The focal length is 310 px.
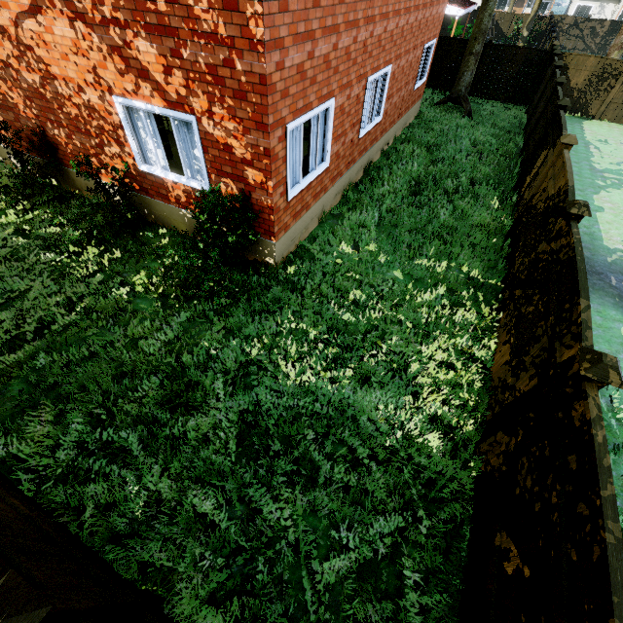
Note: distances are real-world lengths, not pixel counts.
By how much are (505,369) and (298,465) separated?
352 centimetres

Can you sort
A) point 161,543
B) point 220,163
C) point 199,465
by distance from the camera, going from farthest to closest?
1. point 220,163
2. point 199,465
3. point 161,543

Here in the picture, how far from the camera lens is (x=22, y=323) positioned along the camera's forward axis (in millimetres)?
5602

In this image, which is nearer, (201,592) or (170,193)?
(201,592)

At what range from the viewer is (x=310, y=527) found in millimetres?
3951

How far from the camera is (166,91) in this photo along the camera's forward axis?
536cm

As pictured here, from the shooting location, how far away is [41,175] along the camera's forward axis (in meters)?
9.26

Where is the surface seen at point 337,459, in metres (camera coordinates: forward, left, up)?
(4.48, -0.37, -2.14)

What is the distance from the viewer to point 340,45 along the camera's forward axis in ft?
19.6

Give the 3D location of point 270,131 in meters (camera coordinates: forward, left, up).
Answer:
(4.99, 0.66, 2.88)

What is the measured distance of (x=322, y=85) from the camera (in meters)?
5.93

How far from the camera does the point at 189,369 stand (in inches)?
206

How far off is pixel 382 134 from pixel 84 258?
9.77m

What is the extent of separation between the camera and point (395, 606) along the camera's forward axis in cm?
350

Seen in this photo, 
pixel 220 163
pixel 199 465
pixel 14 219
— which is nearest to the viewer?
pixel 199 465

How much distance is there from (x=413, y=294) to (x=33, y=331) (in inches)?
294

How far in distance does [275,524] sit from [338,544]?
80 cm

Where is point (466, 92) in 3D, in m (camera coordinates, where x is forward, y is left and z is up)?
(14.95, -7.45, 10.49)

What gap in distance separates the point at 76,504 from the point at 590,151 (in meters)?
19.4

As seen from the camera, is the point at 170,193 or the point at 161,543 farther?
the point at 170,193

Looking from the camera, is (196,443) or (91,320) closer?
(196,443)

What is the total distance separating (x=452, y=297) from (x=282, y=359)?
12.6 feet

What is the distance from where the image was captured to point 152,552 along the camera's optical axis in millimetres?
3717
